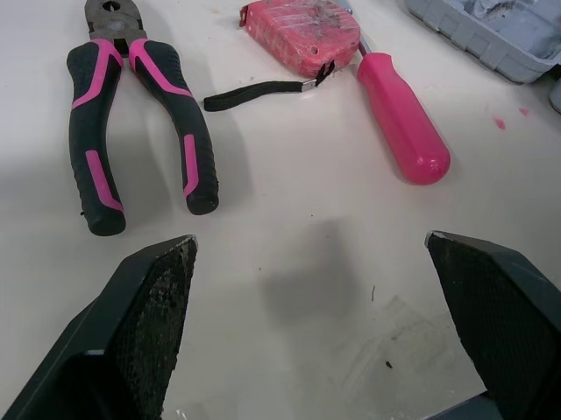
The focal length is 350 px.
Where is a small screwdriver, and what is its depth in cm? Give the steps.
Position in the image: (419, 150)
Opposite edges: (377, 121), (416, 98)
Apparent span = sqrt((416 - 377)^2 + (121 - 98)^2) = 45 px
Real span ≈ 2.3 cm
Depth = focal length * real span / apparent span = 350 * 2.3 / 45 = 17.9 cm
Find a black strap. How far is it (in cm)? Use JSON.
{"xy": [224, 101], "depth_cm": 16.9}
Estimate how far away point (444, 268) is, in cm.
9.5
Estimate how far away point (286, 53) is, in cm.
19.1
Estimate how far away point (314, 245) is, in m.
0.140
